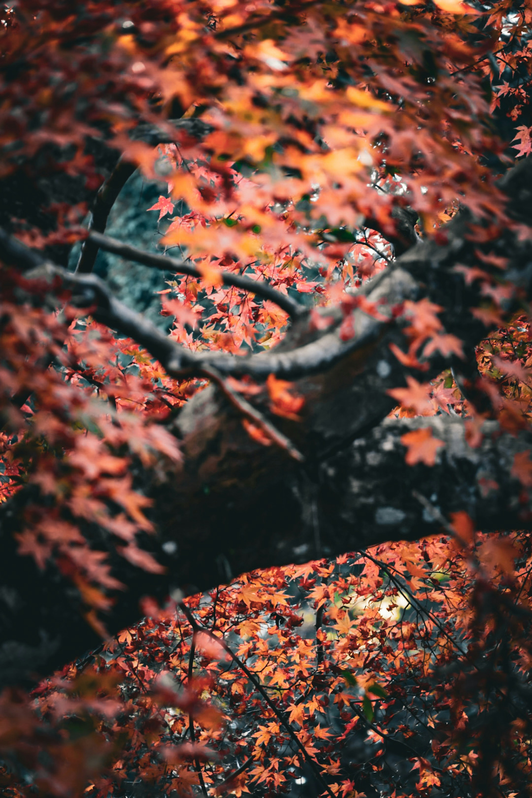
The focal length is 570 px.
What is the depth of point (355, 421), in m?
0.72
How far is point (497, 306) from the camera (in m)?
0.74
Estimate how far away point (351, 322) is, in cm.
72.7
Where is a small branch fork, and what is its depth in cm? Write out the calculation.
Position in the image: (196, 273)
Endpoints: (88, 238), (306, 309)
Span in pixels = sqrt((306 - 88)^2 + (309 - 238)^2) = 229 px
Real span ≈ 31.1 cm
Distance from the camera = focal length * real span / span in pixels = 570 * 31.1 / 229 = 77.4 cm
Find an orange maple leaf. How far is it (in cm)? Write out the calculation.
Position in the image: (414, 397)
Endpoints: (392, 388), (433, 409)
Span in pixels = sqrt((433 - 392)^2 + (409 - 388)^2) = 46 px
Real span ≈ 5.5 cm
Distance from the camera = focal length * real span / span in pixels = 570 * 5.5 / 46 = 68.2 cm
